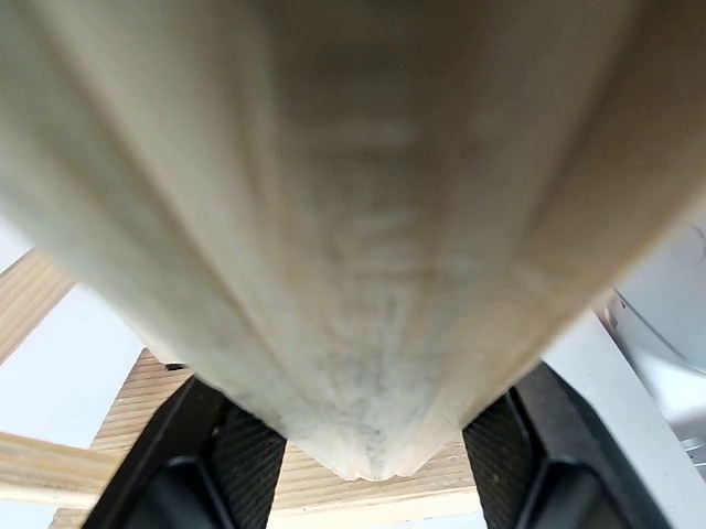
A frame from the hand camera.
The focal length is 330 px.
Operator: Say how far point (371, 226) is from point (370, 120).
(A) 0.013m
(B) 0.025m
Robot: A
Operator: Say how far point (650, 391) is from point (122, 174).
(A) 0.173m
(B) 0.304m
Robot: B
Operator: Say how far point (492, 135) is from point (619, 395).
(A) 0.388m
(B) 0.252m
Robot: B
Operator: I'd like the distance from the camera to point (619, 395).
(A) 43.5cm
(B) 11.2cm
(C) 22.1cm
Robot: C
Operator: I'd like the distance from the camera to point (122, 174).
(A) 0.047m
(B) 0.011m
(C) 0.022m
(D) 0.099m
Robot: A
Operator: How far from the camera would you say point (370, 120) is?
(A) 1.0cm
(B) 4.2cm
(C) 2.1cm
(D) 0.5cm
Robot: B
